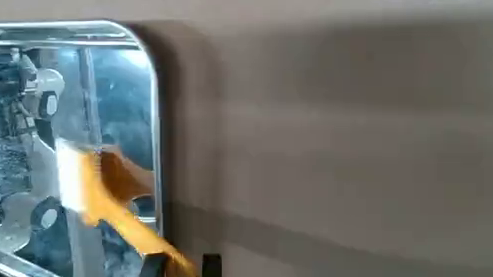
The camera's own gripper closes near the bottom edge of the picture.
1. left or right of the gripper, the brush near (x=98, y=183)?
Left.
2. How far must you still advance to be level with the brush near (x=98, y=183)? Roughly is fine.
0.05 meters.
